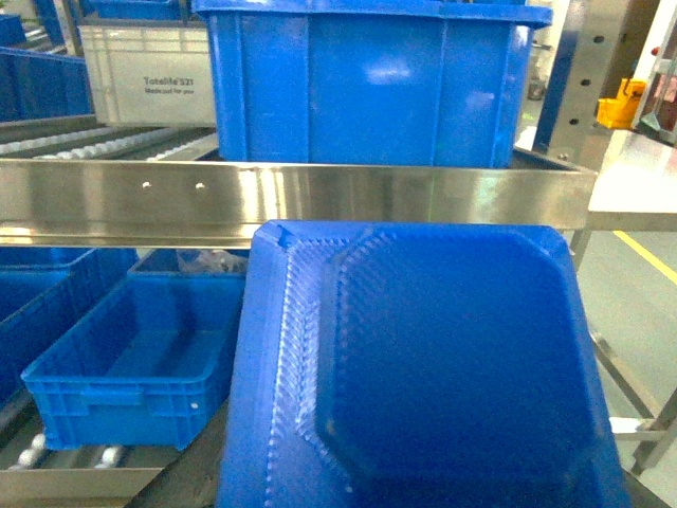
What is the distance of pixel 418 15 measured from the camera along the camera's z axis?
404 millimetres

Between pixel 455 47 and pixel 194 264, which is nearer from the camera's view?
pixel 455 47

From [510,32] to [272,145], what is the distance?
0.267 meters

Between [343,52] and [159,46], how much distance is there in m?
0.783

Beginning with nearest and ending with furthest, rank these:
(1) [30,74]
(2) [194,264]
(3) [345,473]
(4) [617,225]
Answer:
(3) [345,473] < (4) [617,225] < (1) [30,74] < (2) [194,264]

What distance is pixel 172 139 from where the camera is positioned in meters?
1.002

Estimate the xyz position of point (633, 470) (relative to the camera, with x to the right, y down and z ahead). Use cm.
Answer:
(79.3, 57.7, 116.8)

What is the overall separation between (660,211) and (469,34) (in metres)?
0.552

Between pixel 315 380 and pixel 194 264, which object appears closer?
pixel 315 380

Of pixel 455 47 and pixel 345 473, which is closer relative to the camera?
pixel 345 473

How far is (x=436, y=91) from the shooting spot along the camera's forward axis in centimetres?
44.1

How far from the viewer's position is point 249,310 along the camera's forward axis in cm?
7.5

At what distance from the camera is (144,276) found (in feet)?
3.589

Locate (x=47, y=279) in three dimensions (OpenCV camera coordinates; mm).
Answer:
(-796, 45, 1123)

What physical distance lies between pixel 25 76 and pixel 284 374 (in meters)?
1.290

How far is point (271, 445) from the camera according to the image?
0.212 ft

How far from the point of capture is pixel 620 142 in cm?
115.6

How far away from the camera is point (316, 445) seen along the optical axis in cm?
6.3

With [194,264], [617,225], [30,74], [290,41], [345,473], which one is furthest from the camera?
[194,264]

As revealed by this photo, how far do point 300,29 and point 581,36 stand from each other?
35.6 centimetres

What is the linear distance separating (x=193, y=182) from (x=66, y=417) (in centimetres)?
57.2

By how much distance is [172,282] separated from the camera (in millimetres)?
1098

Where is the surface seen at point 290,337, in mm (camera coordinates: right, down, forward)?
(-9, 12, 71)
